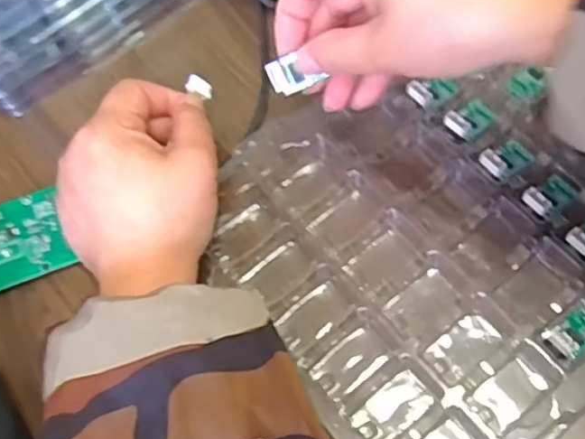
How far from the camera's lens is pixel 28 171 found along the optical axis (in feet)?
1.259

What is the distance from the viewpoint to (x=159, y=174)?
306 mm

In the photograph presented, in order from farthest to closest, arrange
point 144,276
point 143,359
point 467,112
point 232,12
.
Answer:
point 232,12, point 467,112, point 144,276, point 143,359

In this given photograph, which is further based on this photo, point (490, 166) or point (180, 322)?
point (490, 166)

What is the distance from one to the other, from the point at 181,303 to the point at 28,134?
0.632 ft

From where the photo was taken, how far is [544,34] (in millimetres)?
232

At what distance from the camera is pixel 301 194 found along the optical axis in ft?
1.159

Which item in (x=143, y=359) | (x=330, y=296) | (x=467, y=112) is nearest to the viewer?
(x=143, y=359)

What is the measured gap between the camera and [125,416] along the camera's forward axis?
0.783ft

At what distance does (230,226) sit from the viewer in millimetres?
353

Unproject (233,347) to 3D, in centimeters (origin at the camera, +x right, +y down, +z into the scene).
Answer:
(-2.3, 5.0, 25.3)

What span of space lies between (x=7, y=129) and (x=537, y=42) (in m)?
0.303

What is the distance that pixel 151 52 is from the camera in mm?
413

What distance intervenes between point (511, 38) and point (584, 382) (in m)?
0.162

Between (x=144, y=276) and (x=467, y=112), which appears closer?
(x=144, y=276)

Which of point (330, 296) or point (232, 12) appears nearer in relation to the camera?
point (330, 296)

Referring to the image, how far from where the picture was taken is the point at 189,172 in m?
0.313

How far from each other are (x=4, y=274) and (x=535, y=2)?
0.284 meters

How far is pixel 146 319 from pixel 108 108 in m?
0.117

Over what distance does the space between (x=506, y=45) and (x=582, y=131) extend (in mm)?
42

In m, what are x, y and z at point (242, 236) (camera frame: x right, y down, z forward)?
(-0.026, 0.009, 0.351)

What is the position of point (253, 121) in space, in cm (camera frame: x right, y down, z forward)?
(-2.2, -5.5, 38.1)

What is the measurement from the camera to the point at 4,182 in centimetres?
38.2
